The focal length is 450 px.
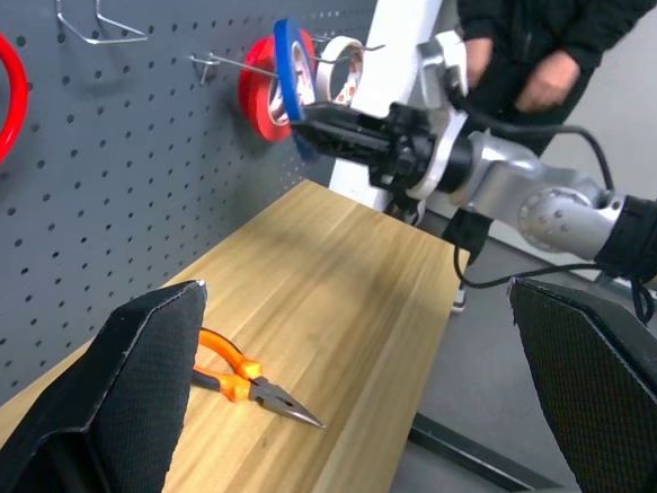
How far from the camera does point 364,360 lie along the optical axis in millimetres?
437

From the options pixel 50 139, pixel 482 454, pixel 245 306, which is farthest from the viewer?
pixel 482 454

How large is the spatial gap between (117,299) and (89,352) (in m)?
0.35

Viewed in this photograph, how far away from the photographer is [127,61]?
0.945 feet

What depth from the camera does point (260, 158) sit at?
0.53 metres

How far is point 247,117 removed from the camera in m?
0.45

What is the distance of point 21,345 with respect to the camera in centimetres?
31.0

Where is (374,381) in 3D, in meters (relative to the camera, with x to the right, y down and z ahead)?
(0.043, 0.129, 0.419)

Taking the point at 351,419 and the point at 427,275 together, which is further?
the point at 427,275

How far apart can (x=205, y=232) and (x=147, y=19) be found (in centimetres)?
23.9

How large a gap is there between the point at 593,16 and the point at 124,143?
106.7 centimetres

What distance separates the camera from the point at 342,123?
353 millimetres

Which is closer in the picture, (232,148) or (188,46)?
(188,46)

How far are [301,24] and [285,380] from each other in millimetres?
368

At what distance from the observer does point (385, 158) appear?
1.150ft

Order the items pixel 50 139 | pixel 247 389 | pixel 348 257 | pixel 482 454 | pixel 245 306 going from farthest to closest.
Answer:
pixel 482 454 > pixel 348 257 > pixel 245 306 > pixel 247 389 > pixel 50 139

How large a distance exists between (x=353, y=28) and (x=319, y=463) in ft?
1.79

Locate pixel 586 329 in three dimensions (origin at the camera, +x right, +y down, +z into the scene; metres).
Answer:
(0.045, 0.014, 0.077)

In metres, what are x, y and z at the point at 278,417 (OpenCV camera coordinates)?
(-0.042, 0.143, 0.365)

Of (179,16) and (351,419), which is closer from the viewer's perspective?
(179,16)

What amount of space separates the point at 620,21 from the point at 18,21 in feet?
3.76

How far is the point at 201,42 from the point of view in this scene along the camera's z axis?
0.34 metres

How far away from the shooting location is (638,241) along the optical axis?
0.34m
